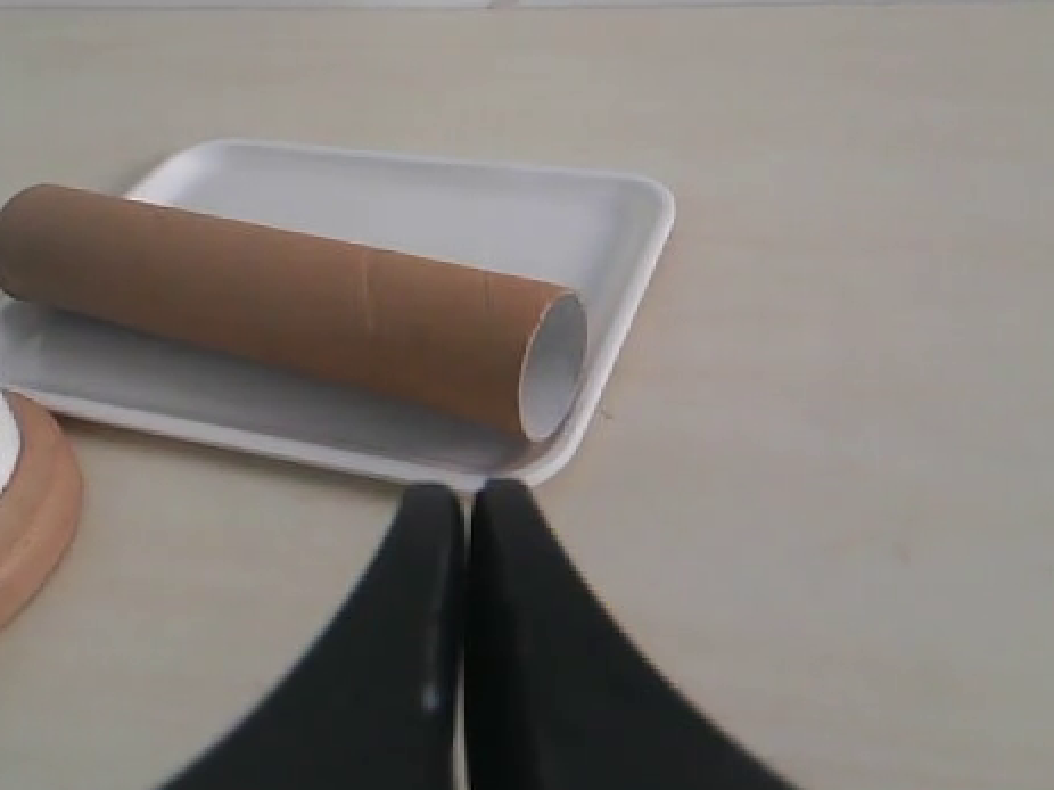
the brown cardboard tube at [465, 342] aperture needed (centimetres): 4.9
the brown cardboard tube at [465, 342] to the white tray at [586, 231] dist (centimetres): 14.8
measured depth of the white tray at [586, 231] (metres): 0.490
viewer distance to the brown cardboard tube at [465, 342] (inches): 14.1
